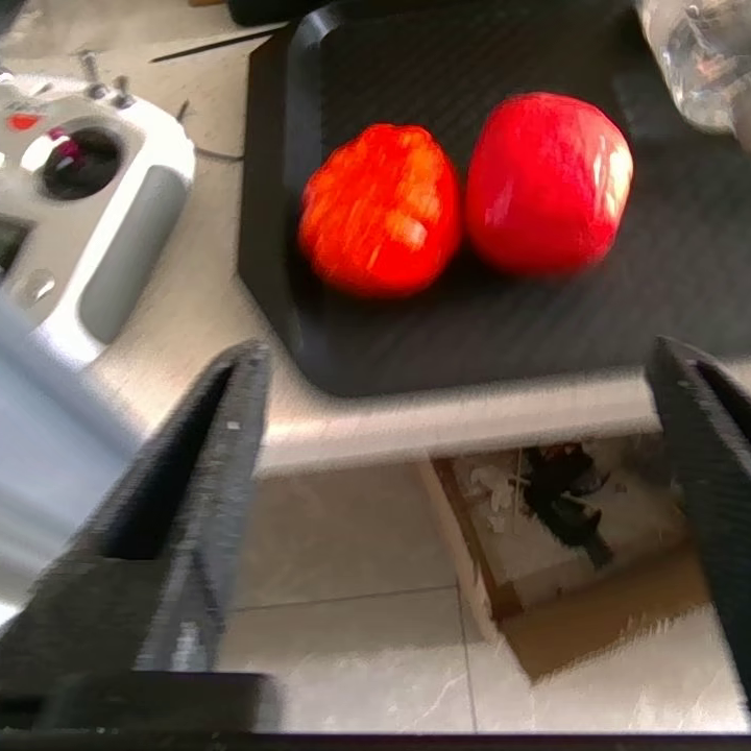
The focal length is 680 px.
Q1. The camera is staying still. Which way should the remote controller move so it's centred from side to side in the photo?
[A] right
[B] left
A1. A

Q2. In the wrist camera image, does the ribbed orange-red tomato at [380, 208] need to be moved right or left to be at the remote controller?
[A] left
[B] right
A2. A

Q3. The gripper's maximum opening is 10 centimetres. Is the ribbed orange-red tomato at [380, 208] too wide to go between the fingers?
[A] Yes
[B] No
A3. B

